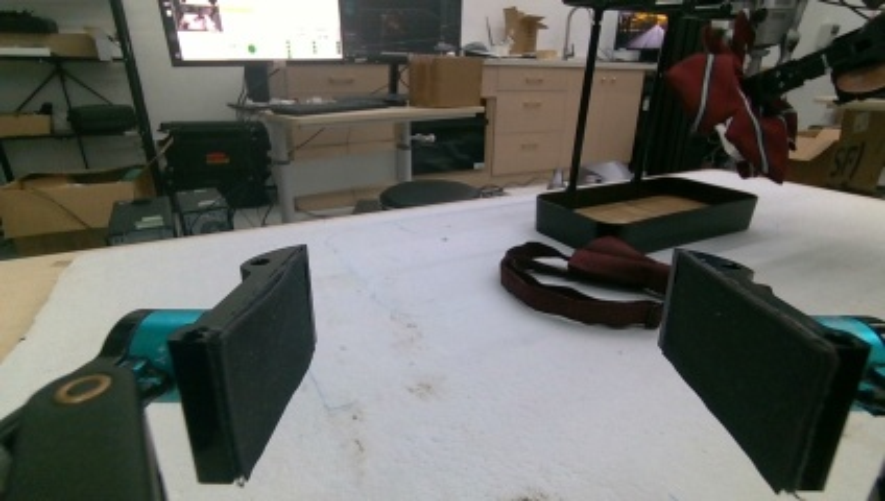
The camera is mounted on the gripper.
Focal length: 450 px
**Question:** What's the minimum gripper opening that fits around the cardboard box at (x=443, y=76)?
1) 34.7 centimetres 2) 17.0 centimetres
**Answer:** 2

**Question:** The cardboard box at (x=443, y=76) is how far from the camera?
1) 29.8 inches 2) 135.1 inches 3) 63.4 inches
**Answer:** 3

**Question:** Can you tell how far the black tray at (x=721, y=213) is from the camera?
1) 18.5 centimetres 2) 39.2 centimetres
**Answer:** 2

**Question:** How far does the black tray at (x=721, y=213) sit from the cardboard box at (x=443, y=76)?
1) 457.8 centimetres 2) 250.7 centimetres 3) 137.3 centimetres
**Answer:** 3

